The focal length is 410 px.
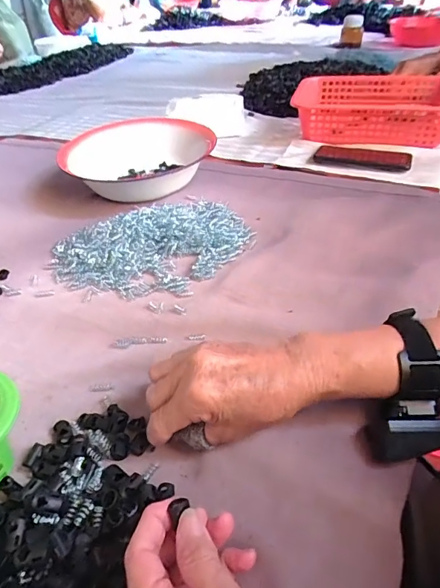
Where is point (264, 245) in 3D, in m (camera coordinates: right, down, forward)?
(0.061, -0.065, 0.558)

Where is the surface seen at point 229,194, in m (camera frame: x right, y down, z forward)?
(0.015, -0.159, 0.664)

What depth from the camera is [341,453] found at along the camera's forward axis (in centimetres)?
31.7

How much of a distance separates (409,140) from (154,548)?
2.683 ft

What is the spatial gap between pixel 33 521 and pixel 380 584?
23.3 centimetres

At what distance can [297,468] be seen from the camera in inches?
12.09

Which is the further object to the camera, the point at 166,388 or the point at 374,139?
the point at 374,139

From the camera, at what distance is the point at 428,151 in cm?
78.7

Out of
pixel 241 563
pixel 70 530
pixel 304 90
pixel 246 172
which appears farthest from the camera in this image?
pixel 304 90

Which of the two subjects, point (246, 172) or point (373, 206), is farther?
point (246, 172)

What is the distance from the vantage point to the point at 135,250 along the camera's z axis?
53.8cm

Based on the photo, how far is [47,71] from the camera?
1.576 metres

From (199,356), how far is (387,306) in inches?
9.49

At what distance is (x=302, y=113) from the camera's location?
76.7cm

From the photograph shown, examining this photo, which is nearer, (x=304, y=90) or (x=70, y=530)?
(x=70, y=530)

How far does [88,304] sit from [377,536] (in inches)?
14.30

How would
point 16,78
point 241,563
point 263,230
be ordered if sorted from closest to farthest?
point 241,563, point 263,230, point 16,78

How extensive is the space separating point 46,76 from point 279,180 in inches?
50.65

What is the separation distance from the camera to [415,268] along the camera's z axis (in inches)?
19.14

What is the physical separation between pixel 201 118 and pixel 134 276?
0.527 m

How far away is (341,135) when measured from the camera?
81.5 centimetres

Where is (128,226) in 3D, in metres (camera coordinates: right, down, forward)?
(-0.122, -0.090, 0.553)

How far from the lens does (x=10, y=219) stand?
0.670 m
